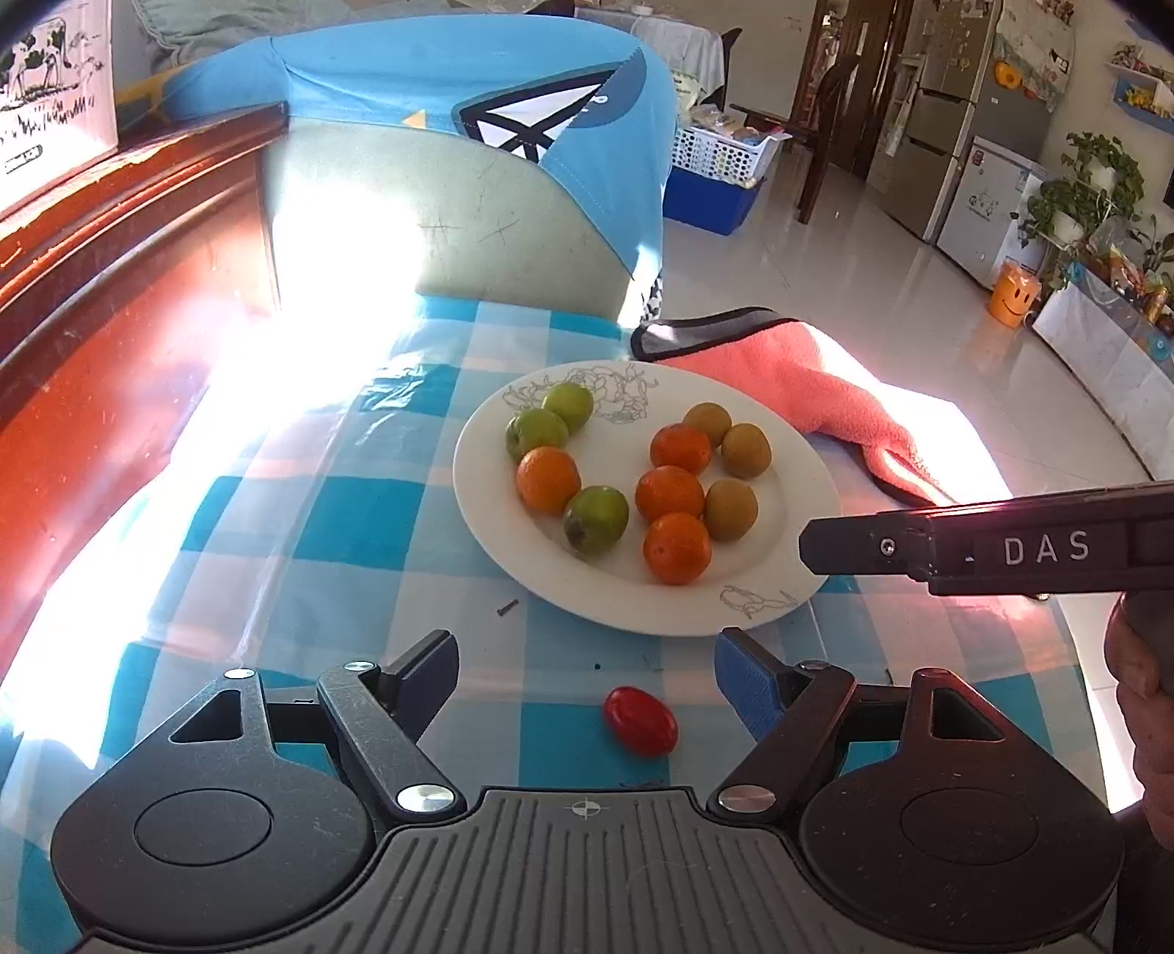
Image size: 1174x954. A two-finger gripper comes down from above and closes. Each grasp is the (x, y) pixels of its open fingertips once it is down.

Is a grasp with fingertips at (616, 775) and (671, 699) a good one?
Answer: Yes

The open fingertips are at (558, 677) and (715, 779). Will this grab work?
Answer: Yes

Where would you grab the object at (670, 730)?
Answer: [[596, 762], [671, 696]]

